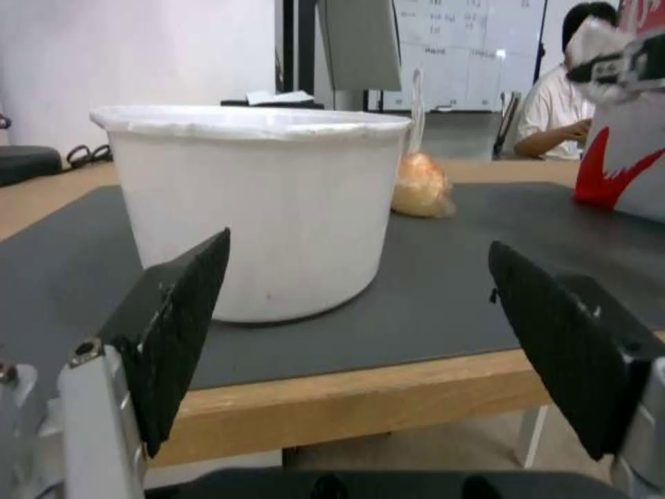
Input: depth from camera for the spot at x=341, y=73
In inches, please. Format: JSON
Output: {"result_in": 76.7}
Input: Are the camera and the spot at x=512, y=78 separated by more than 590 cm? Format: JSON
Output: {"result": false}
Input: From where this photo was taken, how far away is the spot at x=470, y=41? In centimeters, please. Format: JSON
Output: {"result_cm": 284.1}
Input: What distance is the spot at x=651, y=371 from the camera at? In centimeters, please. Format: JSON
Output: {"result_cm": 7.2}
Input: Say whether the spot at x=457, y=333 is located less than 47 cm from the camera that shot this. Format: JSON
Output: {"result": true}
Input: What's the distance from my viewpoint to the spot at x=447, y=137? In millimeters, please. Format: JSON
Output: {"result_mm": 3191}
